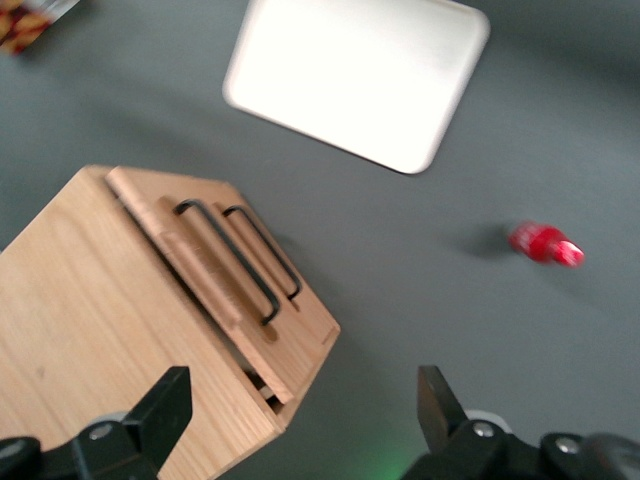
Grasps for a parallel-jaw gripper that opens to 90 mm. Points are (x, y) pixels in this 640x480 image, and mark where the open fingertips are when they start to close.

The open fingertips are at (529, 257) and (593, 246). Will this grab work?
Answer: Yes

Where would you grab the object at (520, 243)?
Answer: [[553, 223], [567, 278]]

